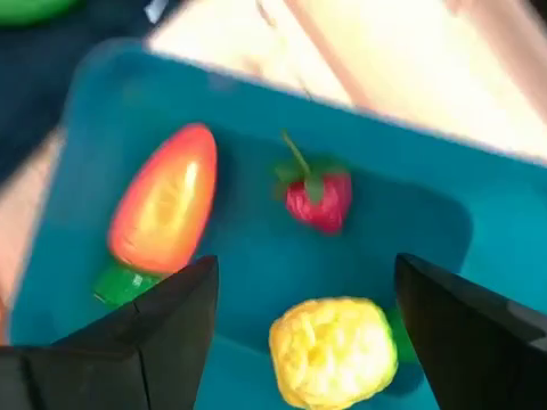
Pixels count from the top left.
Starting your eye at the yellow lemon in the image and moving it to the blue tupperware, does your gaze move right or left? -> right
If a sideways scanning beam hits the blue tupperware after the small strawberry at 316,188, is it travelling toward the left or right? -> right
